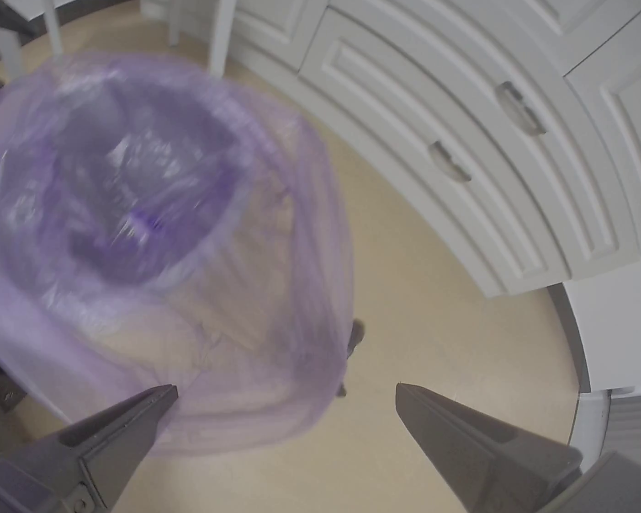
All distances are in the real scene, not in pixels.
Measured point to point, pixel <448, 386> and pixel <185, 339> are 56.6 centimeters apart.
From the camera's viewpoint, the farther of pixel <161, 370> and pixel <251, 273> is pixel <251, 273>.
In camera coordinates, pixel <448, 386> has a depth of 48.5 centimeters.
